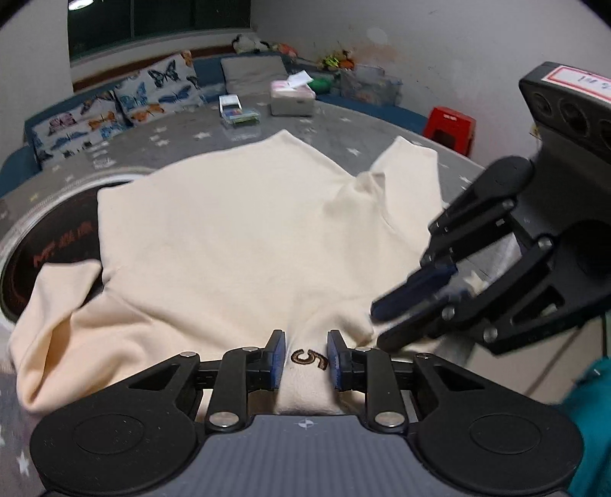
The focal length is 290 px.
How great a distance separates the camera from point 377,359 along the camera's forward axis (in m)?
0.098

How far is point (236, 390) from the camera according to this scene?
2.91 inches

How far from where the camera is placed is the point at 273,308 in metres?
0.188

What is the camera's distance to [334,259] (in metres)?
0.223

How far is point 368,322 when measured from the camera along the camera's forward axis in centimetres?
17.7

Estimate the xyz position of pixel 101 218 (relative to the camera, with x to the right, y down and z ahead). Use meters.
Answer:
(-0.222, -0.054, 0.245)

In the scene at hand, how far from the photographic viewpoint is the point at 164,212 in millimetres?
261

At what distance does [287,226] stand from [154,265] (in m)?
0.118

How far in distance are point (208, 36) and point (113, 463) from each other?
3126mm

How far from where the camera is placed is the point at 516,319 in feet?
0.325

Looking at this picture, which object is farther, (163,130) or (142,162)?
(163,130)

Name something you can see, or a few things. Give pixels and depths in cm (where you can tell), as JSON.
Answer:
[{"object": "cream sweatshirt", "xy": [236, 236], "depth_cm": 23.7}, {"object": "white label", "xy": [576, 80]}, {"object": "grey star-printed table", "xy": [198, 129], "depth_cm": 44.8}, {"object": "dark round inset", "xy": [57, 248]}]

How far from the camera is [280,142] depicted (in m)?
0.375

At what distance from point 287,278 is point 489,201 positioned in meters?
0.149

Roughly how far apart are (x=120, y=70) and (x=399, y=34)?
218.4 cm

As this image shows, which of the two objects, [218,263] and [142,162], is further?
[142,162]

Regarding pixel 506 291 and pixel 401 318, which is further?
pixel 401 318

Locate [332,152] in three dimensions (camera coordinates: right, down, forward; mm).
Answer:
(36, -167, 385)
